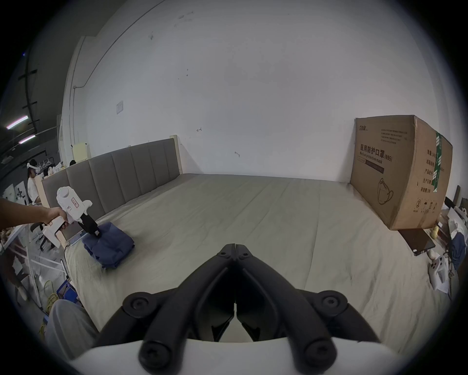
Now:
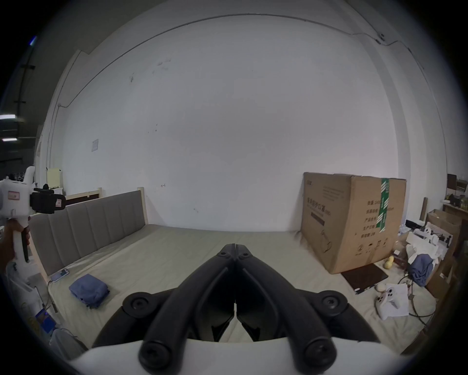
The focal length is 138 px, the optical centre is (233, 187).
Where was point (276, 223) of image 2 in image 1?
[325, 171]
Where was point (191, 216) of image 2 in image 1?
[232, 161]
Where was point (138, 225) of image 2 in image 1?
[172, 175]
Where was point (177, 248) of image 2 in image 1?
[218, 193]
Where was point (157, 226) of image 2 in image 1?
[193, 174]
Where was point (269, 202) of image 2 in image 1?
[320, 145]
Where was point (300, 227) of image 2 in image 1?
[349, 179]
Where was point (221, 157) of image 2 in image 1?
[265, 94]
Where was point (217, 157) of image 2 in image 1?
[260, 94]
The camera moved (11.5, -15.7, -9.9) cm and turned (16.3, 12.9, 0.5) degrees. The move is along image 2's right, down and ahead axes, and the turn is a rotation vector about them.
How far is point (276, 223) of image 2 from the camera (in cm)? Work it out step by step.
Match in image 1: (325, 171)
Lens distortion: too large to triangulate
Depth by eye ≈ 112.5 cm
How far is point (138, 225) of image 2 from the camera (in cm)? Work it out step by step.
Match in image 1: (172, 175)
Lens distortion: too large to triangulate
Depth by eye ≈ 112.0 cm
